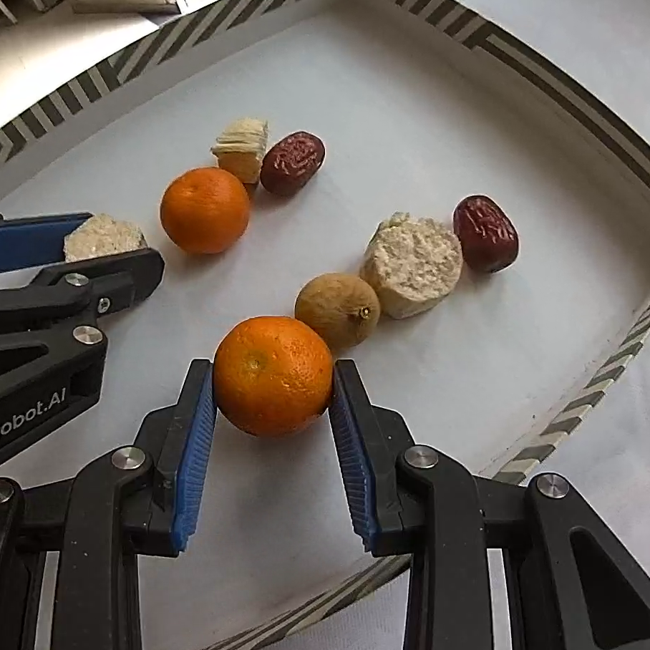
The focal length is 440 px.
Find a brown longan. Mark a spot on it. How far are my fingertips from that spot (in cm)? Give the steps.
Where the fingertips would meet: at (268, 383), depth ≈ 12.9 cm
Brown longan: at (338, 311), depth ≈ 12.3 cm
Forward = object depth - fingertip depth = 12.3 - 12.9 = -0.6 cm
Right of the fingertips ≈ 2.0 cm
Down from the fingertips ≈ -2.3 cm
Total distance = sqrt(forward^2 + right^2 + down^2) = sqrt((-0.6)^2 + 2.0^2 + (-2.3)^2) = 3.1 cm
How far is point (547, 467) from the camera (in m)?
0.108
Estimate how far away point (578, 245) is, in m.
0.135
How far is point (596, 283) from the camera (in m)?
0.127
